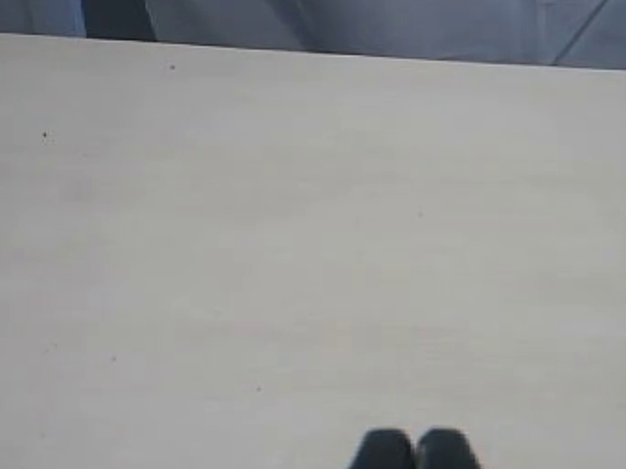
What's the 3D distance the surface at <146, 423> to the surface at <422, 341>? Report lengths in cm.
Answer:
12.3 cm
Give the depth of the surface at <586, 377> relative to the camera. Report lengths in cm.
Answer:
38.1 cm
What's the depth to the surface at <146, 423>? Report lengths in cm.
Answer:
36.6 cm
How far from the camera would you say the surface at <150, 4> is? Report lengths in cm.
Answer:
91.8 cm
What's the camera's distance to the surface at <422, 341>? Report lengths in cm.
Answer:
40.4 cm
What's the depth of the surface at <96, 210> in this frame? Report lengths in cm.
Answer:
50.3 cm
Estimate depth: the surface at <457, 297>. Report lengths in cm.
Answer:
43.1 cm
